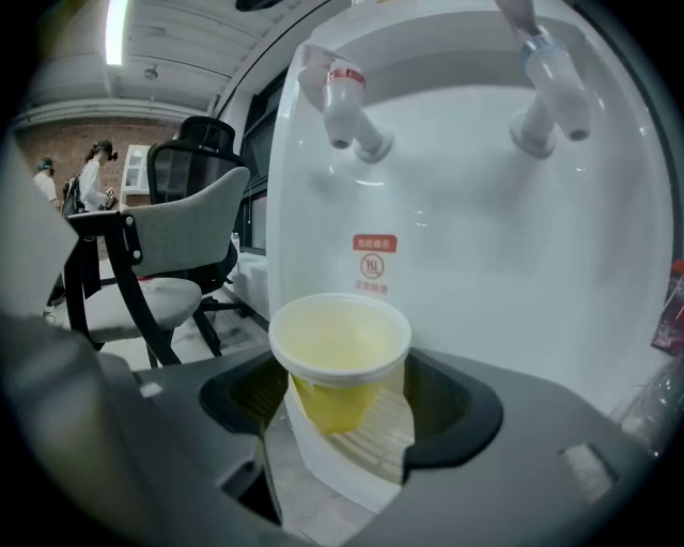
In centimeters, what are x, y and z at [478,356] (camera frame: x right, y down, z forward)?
(8.8, 5.8, 7.9)

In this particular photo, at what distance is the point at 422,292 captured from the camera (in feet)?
0.328

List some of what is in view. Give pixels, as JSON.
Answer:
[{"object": "water dispenser", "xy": [481, 246]}]

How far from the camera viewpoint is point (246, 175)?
35.8 cm

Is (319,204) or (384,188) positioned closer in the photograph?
(384,188)

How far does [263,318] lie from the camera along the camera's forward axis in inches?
37.90

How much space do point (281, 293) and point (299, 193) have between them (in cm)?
9.1

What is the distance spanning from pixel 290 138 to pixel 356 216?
0.314 feet

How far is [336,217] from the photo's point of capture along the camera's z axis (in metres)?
0.132

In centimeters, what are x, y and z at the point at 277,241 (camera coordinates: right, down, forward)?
(-5.9, -2.3, 13.6)

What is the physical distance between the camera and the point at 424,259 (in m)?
0.097

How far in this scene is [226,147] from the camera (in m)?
0.574

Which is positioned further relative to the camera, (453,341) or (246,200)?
(246,200)

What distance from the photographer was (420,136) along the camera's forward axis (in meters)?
0.086

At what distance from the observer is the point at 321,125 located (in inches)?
4.89

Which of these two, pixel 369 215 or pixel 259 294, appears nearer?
pixel 369 215

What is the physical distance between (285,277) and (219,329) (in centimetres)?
116.6

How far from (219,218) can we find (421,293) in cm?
42.6
